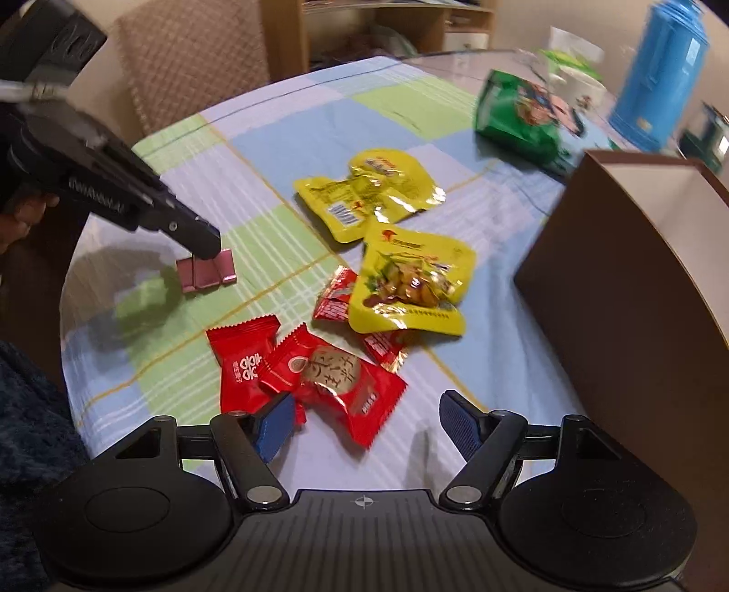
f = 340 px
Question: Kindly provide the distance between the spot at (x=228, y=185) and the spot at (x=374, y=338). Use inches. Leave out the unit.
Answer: 8.1

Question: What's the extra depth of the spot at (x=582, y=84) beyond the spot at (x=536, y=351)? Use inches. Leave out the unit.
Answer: 4.9

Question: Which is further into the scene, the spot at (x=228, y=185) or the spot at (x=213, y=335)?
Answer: spot at (x=228, y=185)

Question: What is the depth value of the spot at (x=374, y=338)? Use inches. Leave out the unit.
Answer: 7.9

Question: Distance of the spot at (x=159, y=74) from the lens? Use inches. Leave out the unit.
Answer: 24.6

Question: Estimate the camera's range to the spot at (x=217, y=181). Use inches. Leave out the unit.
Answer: 11.3

